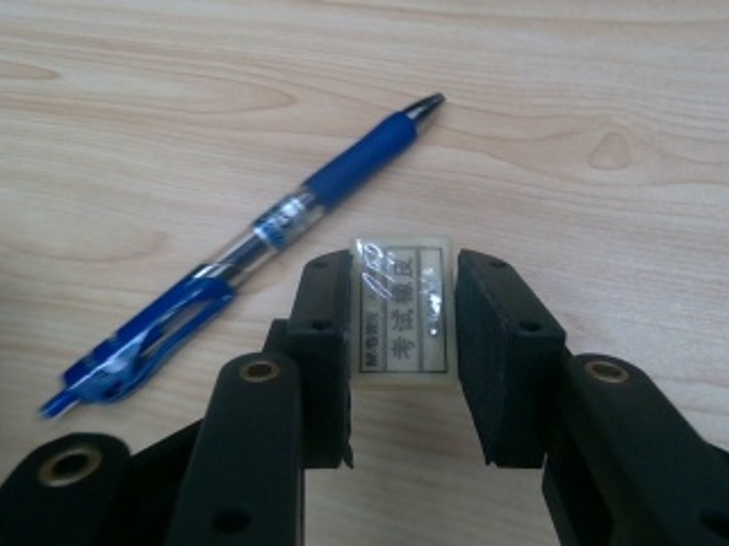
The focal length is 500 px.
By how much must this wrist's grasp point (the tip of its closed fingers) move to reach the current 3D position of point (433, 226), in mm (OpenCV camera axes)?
(14, -20, 36)

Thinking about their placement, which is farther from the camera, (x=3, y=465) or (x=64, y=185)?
(x=64, y=185)

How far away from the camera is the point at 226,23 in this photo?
19.2cm

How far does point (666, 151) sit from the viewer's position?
15.2cm

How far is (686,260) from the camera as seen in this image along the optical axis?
0.451ft

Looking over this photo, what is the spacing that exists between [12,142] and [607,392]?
20.7 cm

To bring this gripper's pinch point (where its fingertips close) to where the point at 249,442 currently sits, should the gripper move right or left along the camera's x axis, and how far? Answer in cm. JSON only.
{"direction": "left", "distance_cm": 2.0}

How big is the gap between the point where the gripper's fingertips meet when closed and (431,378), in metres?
0.021

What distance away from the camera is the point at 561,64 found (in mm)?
168

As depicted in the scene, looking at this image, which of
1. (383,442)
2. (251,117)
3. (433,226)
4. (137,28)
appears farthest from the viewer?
(137,28)

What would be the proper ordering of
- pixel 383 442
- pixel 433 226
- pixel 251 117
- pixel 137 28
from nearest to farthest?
pixel 383 442
pixel 433 226
pixel 251 117
pixel 137 28

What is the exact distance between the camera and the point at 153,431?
0.433 ft

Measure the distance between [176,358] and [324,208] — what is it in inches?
2.40

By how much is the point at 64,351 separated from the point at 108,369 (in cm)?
2.3

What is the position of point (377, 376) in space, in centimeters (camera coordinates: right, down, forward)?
(0.2, 2.1, 9.9)

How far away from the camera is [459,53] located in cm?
17.5

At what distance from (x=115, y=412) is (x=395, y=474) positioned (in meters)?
0.079

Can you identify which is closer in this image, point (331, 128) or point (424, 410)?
point (424, 410)

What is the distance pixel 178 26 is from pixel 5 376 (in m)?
0.143

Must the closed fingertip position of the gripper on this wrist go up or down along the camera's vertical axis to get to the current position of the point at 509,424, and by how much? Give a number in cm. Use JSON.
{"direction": "down", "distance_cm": 1.8}

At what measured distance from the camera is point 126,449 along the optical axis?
61mm

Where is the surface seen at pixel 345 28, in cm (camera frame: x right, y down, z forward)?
(-0.7, -9.2, 18.5)

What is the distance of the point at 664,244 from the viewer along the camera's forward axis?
0.459 feet

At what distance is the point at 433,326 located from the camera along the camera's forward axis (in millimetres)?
104

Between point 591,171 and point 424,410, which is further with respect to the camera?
point 591,171

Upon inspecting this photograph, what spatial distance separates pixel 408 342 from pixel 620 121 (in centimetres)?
11.0

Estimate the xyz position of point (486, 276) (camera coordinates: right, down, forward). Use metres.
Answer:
(0.022, 0.001, 0.092)
